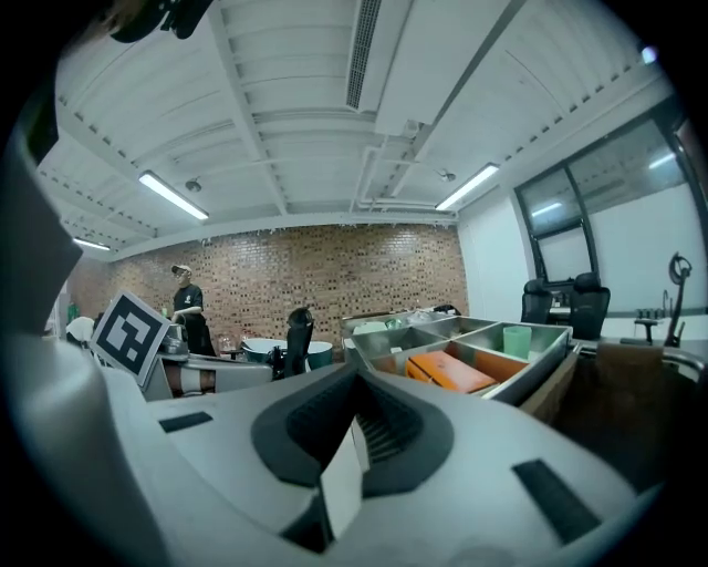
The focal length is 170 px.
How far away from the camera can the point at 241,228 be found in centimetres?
248.3

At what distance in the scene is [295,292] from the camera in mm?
2573

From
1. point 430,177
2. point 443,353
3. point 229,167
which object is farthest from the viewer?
point 430,177

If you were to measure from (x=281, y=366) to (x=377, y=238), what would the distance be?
7.793 ft

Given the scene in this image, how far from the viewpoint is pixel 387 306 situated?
107.56 inches

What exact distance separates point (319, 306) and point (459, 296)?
261.5cm

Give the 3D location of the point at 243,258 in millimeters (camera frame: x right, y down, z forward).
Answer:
(-1874, -359, 2509)

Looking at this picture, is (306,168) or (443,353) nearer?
(443,353)

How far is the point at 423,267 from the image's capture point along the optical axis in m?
2.875

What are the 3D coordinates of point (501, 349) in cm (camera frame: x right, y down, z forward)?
(43.9, 20.8, 37.7)

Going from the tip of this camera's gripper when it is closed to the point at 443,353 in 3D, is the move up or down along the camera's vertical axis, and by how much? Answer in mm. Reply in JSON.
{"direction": "down", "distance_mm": 87}

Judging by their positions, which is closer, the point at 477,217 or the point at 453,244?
the point at 477,217

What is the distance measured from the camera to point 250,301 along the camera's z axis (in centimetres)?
246.0

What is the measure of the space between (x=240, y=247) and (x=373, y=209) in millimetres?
2418

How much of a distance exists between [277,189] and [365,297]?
2.105 meters

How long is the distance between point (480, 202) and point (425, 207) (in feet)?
3.505

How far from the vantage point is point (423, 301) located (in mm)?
2807

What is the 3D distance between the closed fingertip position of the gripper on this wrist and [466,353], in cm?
33.2

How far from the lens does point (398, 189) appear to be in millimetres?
2249

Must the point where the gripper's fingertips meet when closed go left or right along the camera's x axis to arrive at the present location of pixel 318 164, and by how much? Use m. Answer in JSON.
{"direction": "left", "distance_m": 0.455}

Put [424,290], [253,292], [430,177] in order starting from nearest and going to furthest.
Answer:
[430,177]
[253,292]
[424,290]

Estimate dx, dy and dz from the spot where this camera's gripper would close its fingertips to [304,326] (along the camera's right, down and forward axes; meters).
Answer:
(-0.440, 0.366, 1.329)

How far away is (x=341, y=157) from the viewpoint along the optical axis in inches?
60.26

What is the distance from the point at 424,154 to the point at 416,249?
5.430 ft

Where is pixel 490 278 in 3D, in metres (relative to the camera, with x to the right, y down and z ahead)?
(2.340, -0.020, 2.384)

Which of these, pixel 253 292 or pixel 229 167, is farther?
pixel 253 292

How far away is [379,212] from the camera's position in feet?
9.193
